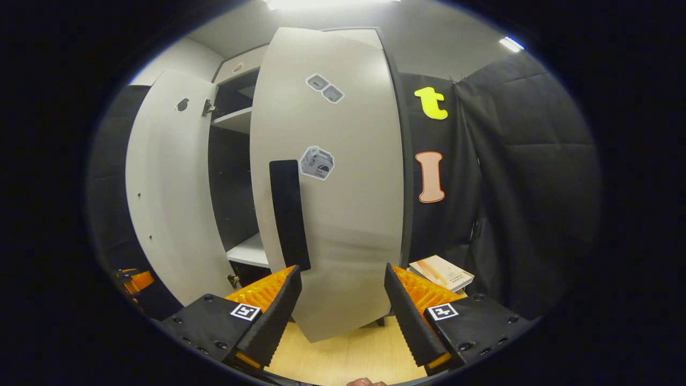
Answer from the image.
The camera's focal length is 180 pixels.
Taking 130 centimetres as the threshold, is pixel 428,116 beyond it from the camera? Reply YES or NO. NO
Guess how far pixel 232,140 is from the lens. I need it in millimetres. 471 millimetres
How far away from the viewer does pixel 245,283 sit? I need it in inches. 17.9 inches
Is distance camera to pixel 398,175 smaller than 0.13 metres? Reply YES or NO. NO
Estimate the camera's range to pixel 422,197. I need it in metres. 0.800 metres
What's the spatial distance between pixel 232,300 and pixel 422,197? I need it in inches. 34.2 inches
